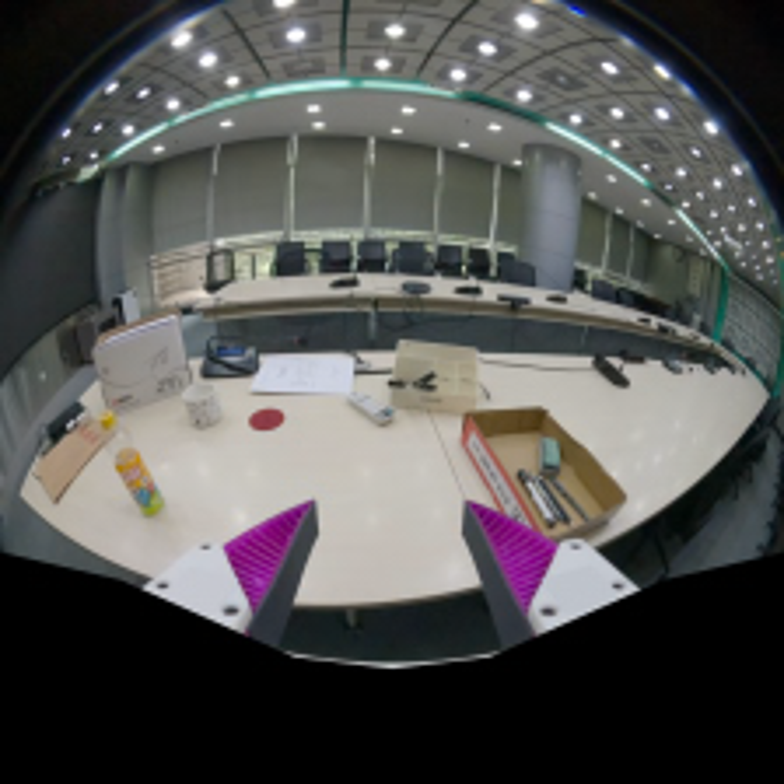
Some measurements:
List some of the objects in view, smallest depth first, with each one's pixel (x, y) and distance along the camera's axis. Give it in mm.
green eraser: [547, 449]; 596 mm
white paper cup: [201, 400]; 611 mm
cardboard box: [495, 442]; 672 mm
red round coaster: [267, 418]; 703 mm
white remote control: [383, 414]; 711 mm
cardboard box: [456, 372]; 797 mm
white paper sheet: [281, 372]; 890 mm
black telephone: [225, 355]; 909 mm

